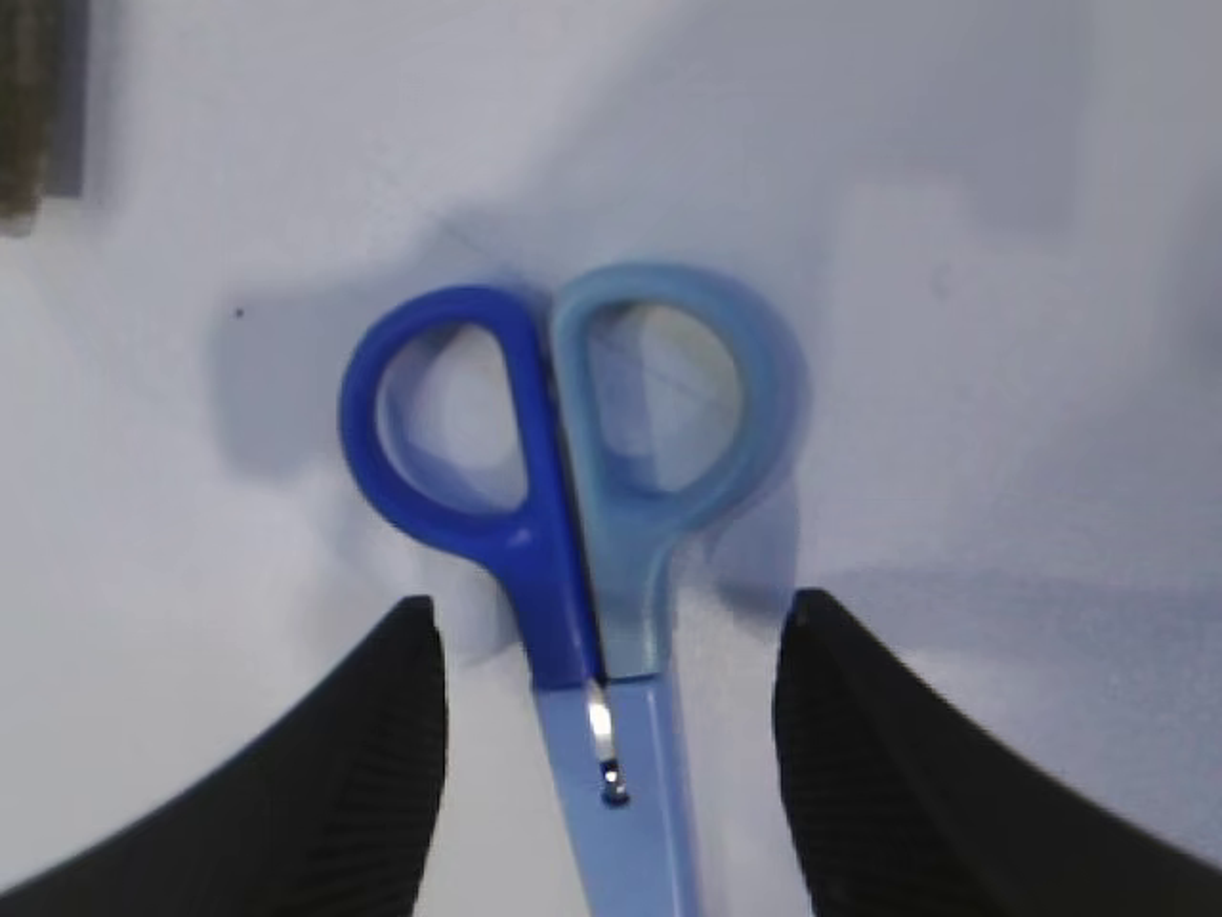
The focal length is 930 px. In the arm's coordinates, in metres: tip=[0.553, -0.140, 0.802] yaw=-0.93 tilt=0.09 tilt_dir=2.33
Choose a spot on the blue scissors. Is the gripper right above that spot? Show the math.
Blue scissors: pixel (573, 554)
Going straight down, the gripper lands at: (607, 612)
Offset right in the picture: about -0.005 m
Offset up in the picture: about 0.009 m
Picture right, in the arm's axes = (cos(yaw), sin(yaw)) = (cos(-0.93), sin(-0.93)) = (0.598, -0.802)
Picture up, in the arm's axes = (-sin(yaw), cos(yaw)) = (0.802, 0.598)
Move = offset right * picture right + offset up * picture up = -0.005 * (0.598, -0.802) + 0.009 * (0.802, 0.598) = (0.004, 0.009) m
New position = tip + move = (0.553, -0.140) + (0.004, 0.009) = (0.557, -0.131) m
Distance to move = sqrt(0.004^2 + 0.009^2) = 0.010 m
Lined up (within 0.02 m)? 0.010 < 0.02, so yes
